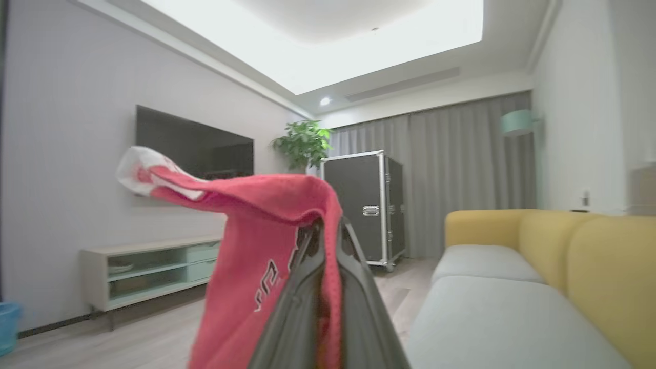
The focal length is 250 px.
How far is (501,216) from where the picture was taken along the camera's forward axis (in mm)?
2235

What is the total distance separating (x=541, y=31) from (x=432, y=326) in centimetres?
276.4

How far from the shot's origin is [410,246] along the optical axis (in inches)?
135.33

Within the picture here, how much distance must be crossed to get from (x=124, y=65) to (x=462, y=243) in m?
3.271

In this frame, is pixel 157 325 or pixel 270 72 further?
pixel 270 72

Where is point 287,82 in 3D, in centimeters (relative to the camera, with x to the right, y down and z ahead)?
(-51.6, -154.3, 318.1)

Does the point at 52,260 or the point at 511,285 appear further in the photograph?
the point at 52,260

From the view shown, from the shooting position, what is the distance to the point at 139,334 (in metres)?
1.479

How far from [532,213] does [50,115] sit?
3459mm

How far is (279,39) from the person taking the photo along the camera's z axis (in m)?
2.393

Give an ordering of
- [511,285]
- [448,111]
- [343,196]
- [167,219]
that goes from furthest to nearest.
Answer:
[448,111] → [343,196] → [167,219] → [511,285]

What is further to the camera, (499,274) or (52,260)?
(52,260)

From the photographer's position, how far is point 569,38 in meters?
1.684

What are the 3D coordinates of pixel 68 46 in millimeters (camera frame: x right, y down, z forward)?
(-1782, -1092, 1628)

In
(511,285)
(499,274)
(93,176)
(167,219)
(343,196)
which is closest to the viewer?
(511,285)

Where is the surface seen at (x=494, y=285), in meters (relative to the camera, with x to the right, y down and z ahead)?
(0.760, 0.366, 1.140)

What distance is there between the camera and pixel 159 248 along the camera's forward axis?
176.3cm

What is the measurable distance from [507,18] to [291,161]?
2739 millimetres

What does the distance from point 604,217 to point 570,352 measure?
74.1 centimetres

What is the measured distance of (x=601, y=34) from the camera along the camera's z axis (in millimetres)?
1272

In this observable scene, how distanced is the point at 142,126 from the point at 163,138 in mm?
167

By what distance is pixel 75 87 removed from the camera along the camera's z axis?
5.457 ft

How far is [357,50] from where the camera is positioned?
2.555 m
